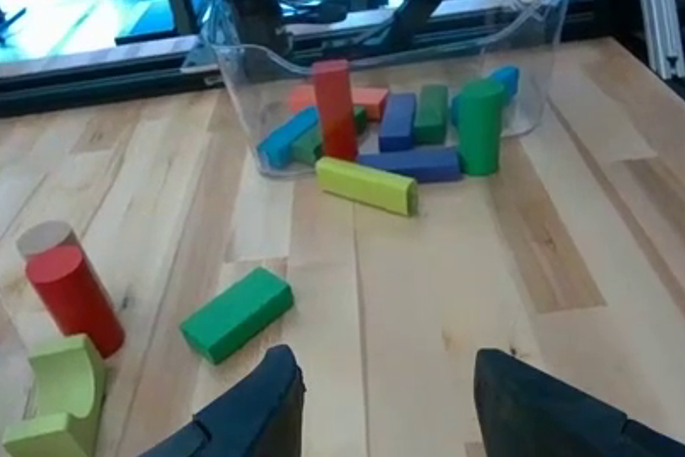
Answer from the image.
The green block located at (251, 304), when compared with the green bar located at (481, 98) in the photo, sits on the left.
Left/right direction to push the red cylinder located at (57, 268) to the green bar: right.
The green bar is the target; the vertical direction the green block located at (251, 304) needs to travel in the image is up.
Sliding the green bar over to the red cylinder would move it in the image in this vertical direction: down.
